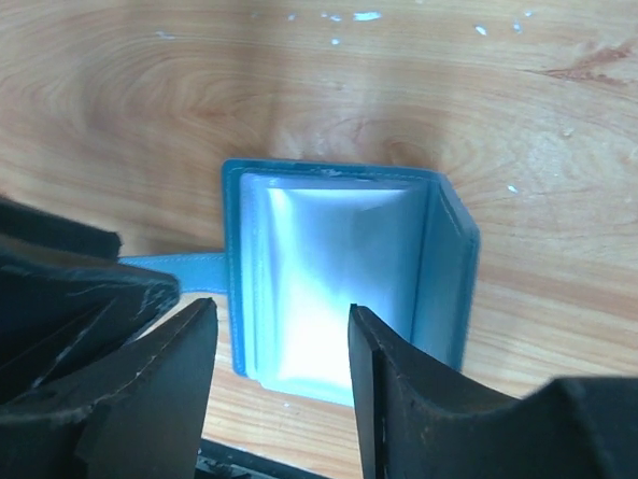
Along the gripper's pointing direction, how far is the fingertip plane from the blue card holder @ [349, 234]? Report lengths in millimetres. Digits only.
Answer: 32
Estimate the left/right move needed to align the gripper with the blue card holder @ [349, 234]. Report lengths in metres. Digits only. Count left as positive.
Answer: -0.024
